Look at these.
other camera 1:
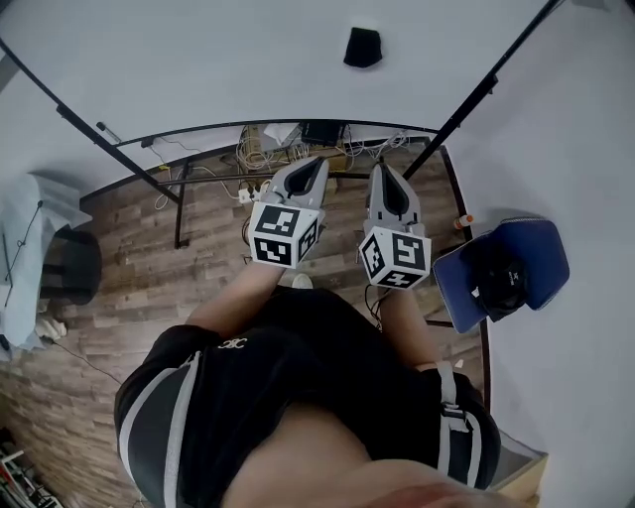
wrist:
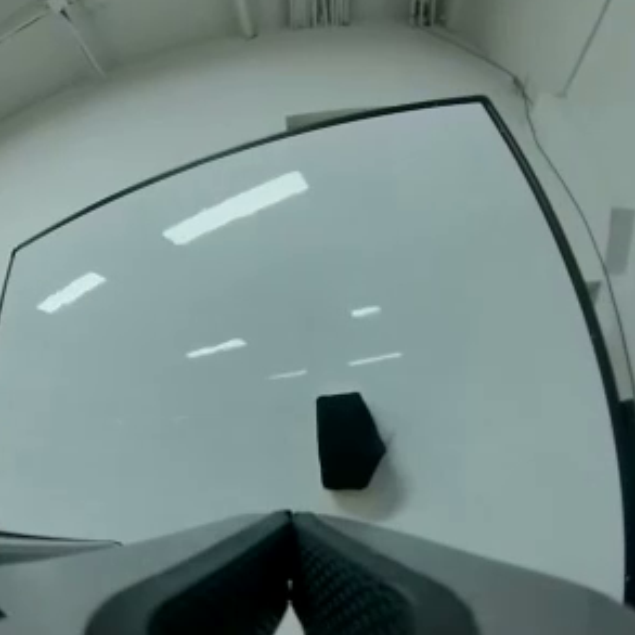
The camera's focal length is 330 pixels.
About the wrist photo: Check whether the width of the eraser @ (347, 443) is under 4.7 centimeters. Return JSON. {"estimate": false}
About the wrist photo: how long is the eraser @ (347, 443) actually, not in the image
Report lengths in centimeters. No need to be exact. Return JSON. {"estimate_cm": 11}
